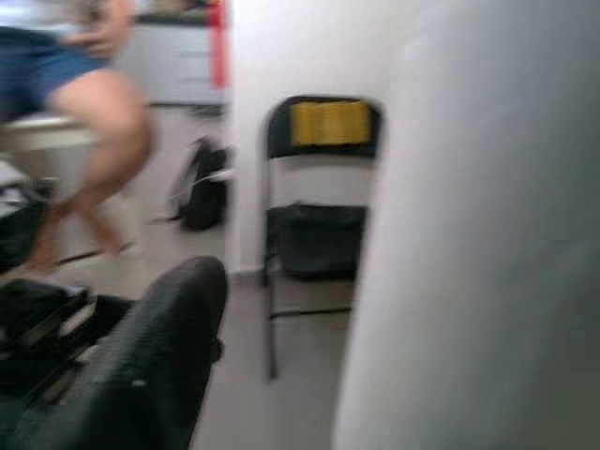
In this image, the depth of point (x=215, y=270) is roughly 0.09 meters.
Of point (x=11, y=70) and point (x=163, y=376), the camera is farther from point (x=11, y=70).
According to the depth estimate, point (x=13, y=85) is 0.88 meters from the camera.
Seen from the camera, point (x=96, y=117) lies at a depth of 0.92 meters.
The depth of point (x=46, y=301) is 0.19 meters.
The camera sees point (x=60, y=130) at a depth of 0.93 meters.
